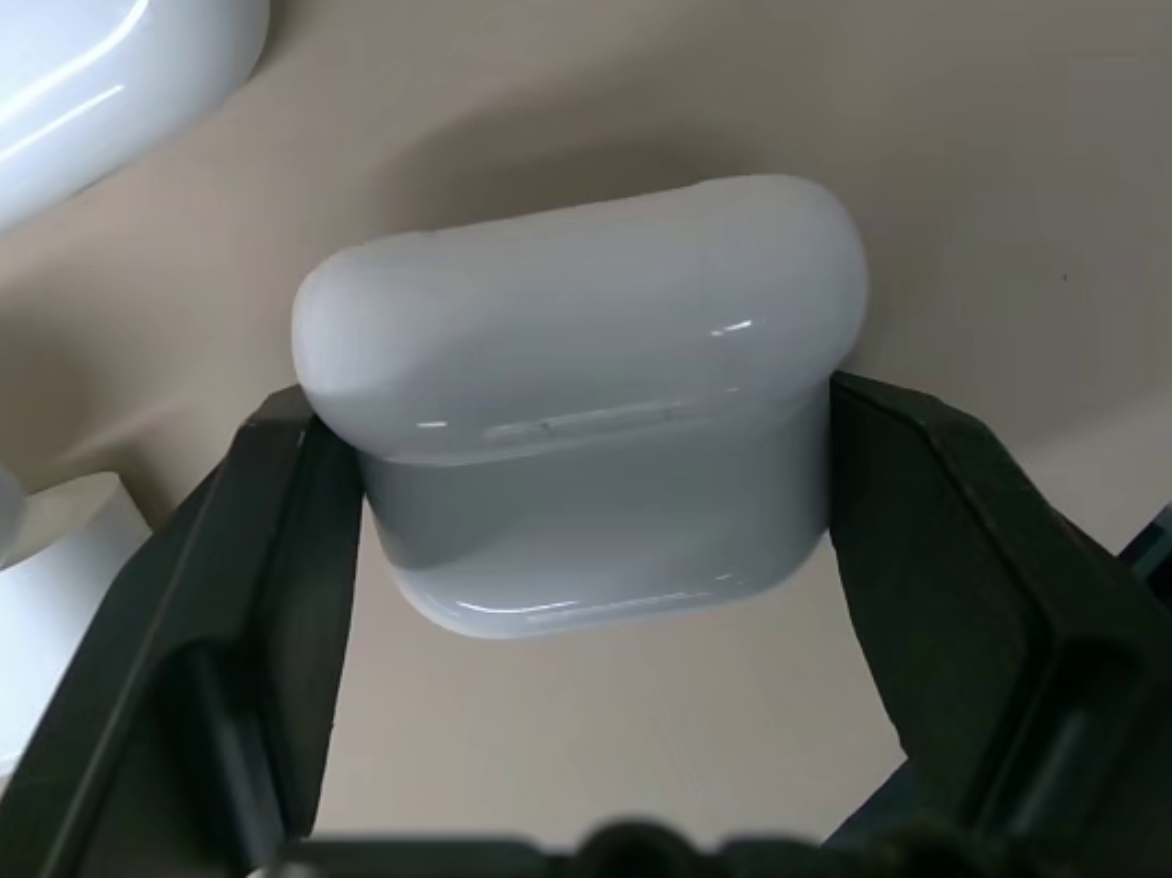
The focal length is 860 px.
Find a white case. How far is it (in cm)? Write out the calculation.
Position in the image: (584, 409)
Edge pixels: (356, 455), (834, 372)
Span in pixels = √((834 − 356)² + (455 − 372)²) = 485 px
True span ≈ 4.7 cm
Distance from the camera = focal length × true span ÷ span in pixels = 860 × 4.7 ÷ 485 = 8.3 cm
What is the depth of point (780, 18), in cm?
8.5
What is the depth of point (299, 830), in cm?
7.0
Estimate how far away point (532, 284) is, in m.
0.077
